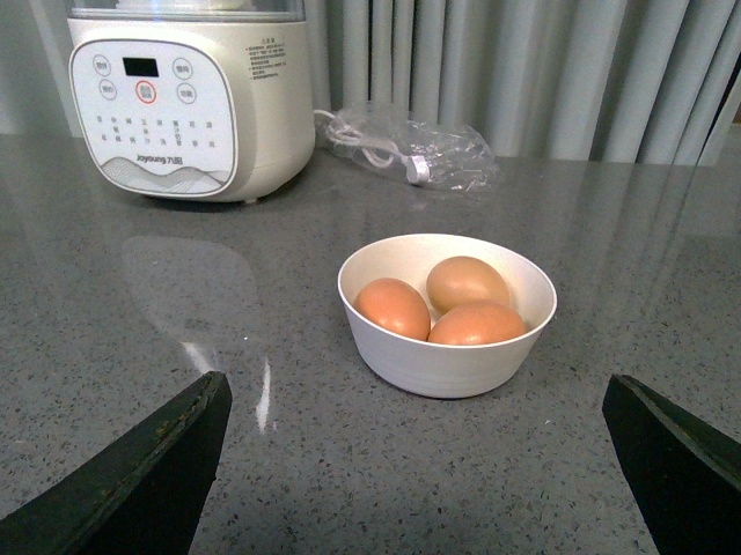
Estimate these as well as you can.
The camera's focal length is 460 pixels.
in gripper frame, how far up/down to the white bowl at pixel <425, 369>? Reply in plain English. The gripper should go 7.6cm down.
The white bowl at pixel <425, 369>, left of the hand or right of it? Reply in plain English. Confirmed: right.
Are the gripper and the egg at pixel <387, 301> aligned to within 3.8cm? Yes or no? No
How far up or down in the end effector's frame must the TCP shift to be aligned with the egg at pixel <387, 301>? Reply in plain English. The gripper should go 6.2cm down.
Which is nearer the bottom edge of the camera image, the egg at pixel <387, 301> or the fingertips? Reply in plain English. The fingertips are closer to the bottom edge than the egg at pixel <387, 301>.
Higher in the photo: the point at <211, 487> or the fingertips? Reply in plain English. In the photo, the fingertips appear higher than the point at <211, 487>.
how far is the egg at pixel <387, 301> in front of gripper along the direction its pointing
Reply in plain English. 13.3cm ahead.
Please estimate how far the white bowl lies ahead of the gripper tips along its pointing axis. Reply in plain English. The white bowl: 9.4cm.
